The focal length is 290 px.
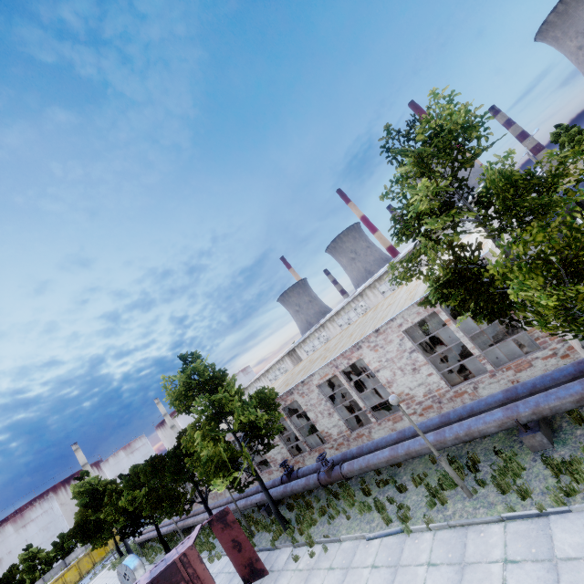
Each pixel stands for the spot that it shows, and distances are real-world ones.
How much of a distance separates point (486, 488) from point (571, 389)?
3619 millimetres

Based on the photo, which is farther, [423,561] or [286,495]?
[286,495]

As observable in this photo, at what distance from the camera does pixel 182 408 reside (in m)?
14.8

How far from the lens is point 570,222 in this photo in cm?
486

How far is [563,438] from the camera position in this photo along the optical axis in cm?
808

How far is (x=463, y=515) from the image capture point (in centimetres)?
812

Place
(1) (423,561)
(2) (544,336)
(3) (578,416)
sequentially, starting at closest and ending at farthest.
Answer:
(1) (423,561) → (3) (578,416) → (2) (544,336)

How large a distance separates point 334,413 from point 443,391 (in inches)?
245

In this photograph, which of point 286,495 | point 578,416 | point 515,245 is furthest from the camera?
point 286,495

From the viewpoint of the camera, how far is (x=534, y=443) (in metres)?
8.27

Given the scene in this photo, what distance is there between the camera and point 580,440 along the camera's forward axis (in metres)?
7.67

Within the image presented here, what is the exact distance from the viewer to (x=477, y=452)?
9.92 m

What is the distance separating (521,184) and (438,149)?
1860mm

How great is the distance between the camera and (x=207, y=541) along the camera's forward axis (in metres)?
18.7

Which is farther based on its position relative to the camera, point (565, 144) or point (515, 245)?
point (565, 144)

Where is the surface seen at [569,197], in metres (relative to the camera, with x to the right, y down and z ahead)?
(4.76, -1.62, 5.00)

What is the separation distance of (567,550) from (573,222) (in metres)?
6.36

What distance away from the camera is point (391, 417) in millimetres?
14523

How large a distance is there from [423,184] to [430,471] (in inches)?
398

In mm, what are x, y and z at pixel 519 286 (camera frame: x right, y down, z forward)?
(3777, -83, 4844)

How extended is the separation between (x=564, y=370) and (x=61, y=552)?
8046 cm

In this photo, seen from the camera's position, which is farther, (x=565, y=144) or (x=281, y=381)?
(x=565, y=144)

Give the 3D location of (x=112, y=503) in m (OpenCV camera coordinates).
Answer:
(-14.14, 16.66, 23.03)
